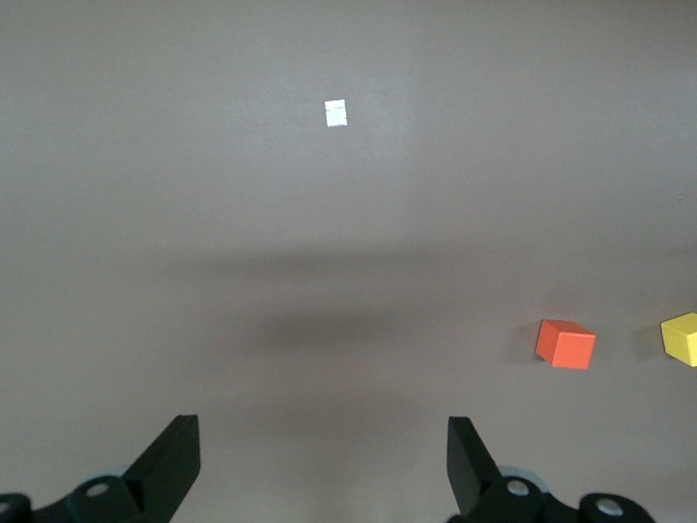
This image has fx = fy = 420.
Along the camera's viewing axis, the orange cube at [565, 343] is 54.0 cm out.
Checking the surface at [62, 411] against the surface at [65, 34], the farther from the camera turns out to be the surface at [62, 411].
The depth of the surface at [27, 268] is 52.4 cm.
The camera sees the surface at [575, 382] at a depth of 60.8 cm.
